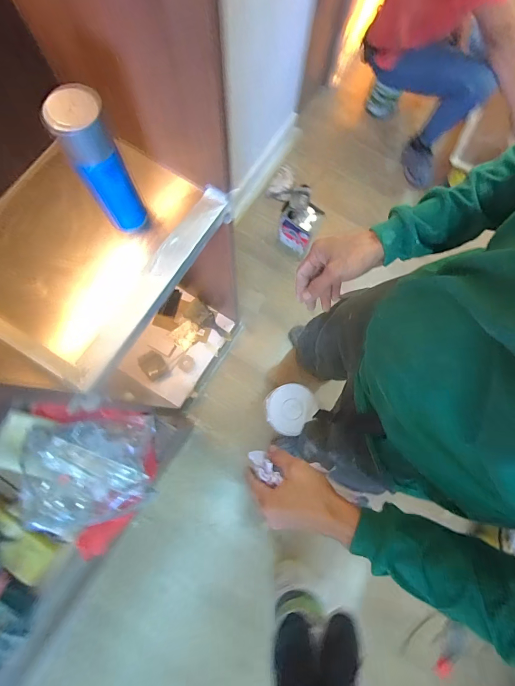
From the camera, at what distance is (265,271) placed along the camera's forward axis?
153.2cm

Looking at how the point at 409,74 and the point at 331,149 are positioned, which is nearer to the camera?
the point at 409,74

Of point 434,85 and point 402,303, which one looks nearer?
point 402,303

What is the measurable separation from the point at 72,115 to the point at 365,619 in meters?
1.71

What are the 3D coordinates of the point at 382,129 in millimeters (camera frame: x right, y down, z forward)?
(625, -1067, 1672)

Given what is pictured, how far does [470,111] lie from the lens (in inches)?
51.28

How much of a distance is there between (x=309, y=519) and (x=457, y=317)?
0.859 feet

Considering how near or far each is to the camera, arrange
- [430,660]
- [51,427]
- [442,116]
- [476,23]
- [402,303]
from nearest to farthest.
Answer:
[402,303]
[51,427]
[476,23]
[430,660]
[442,116]

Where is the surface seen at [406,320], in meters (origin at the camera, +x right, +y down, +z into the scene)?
(0.168, -0.025, 0.377)

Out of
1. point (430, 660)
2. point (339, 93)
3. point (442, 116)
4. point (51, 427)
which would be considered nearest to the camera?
point (51, 427)

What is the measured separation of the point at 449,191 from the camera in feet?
1.27

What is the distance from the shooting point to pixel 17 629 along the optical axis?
78.2cm

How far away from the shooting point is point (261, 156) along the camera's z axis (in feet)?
5.32

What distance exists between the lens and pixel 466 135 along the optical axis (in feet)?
4.43

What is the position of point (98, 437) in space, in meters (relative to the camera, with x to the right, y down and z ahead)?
(-0.415, 0.248, 0.874)

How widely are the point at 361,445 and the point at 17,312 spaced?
0.59m

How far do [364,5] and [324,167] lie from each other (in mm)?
702

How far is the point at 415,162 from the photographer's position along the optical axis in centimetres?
161.7

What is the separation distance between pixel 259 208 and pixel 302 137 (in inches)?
18.91

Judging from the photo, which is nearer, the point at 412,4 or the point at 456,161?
the point at 412,4

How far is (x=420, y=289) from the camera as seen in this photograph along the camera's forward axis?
0.38 metres

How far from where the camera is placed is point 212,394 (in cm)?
138.1

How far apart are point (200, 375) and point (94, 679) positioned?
3.654ft
